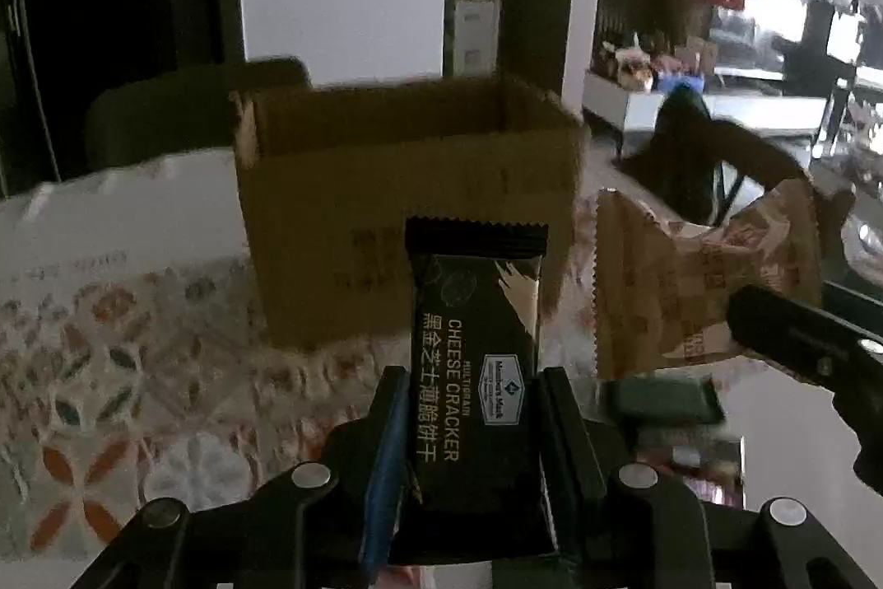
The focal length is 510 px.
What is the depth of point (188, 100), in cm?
64.2
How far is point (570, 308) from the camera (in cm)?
40.9
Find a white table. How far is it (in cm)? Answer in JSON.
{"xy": [824, 474], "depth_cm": 26.6}
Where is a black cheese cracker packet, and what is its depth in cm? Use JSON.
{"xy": [476, 344], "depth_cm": 12.5}
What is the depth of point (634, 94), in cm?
221.2
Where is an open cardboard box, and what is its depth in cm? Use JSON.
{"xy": [408, 203], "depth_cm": 31.0}
